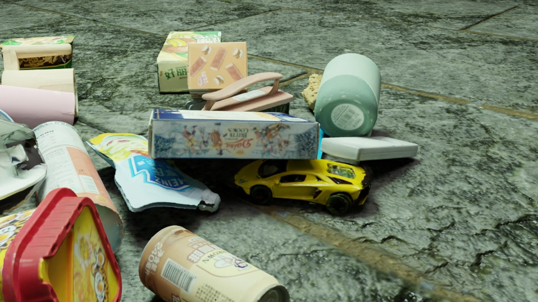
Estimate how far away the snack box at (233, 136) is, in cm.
62.5
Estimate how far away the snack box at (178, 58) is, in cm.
101.9
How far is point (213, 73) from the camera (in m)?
0.809
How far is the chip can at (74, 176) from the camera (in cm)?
54.7
